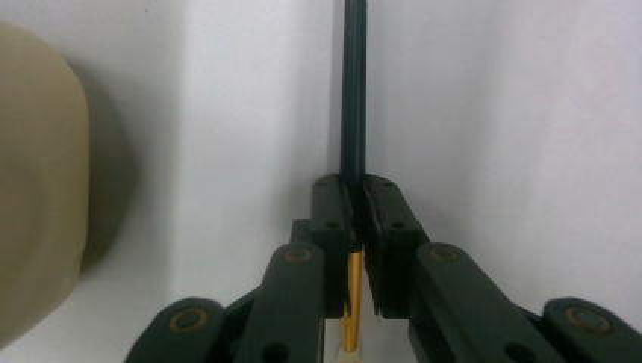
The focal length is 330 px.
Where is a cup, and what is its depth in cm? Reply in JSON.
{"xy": [37, 198], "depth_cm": 7.9}
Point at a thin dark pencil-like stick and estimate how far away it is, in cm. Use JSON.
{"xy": [352, 91], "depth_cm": 9.3}
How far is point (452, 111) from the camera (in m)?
0.104
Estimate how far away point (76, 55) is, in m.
0.094
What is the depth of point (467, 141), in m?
0.106
